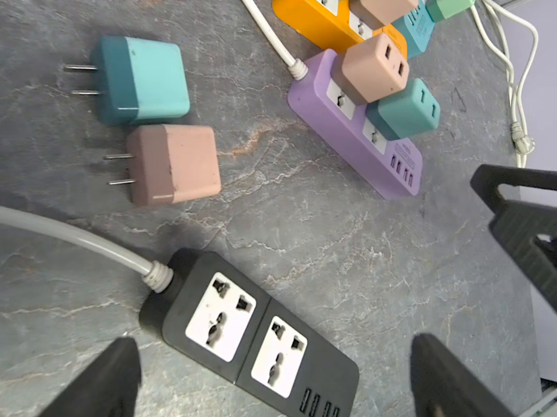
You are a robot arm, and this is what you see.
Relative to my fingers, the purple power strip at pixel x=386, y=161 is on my right.
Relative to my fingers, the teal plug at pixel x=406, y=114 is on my right.
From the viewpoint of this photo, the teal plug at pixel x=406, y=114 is 281 mm away.
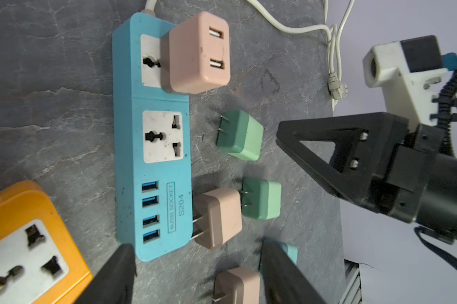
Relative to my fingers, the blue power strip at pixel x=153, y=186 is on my left.
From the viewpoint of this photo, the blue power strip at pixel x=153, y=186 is 162 mm away.
